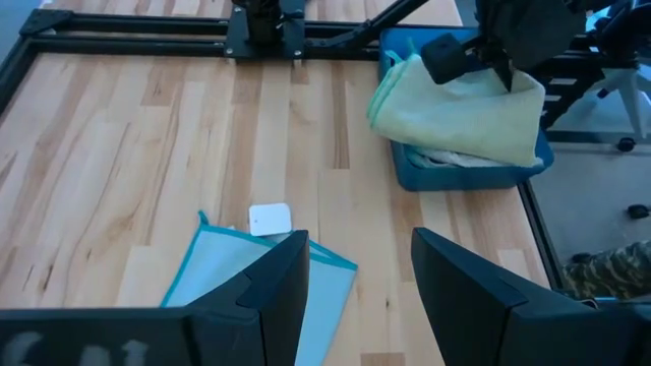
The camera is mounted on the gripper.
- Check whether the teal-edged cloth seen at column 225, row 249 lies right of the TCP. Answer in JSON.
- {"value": false}
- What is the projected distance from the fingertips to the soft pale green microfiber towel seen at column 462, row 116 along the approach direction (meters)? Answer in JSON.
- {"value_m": 0.291}
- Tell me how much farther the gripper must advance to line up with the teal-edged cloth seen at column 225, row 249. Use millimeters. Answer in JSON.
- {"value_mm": 240}
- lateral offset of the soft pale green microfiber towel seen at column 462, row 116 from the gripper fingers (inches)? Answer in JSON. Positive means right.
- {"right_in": 5.7}
